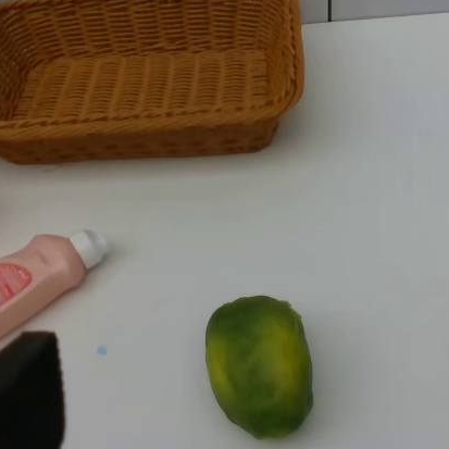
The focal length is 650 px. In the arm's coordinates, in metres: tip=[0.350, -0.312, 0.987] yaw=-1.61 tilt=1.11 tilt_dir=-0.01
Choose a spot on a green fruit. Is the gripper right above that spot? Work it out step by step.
Green fruit: at (259, 365)
Spot straight below the gripper: below the image
Error right in the image ~ -0.011 m
Error up in the image ~ 0.108 m
Image right, in the arm's axes = (cos(yaw), sin(yaw)) = (cos(-1.61), sin(-1.61)) = (-0.039, -0.999)
Image up, in the arm's axes = (-sin(yaw), cos(yaw)) = (0.999, -0.039)
Move = error right * image right + error up * image up = -0.011 * (-0.039, -0.999) + 0.108 * (0.999, -0.039) = (0.108, 0.007) m
New position = tip + move = (0.350, -0.312) + (0.108, 0.007) = (0.458, -0.305) m
Distance to move = sqrt(0.108**2 + 0.007**2) = 0.108 m
Lined up (within 0.02 m)? 0.108 >= 0.02, so no
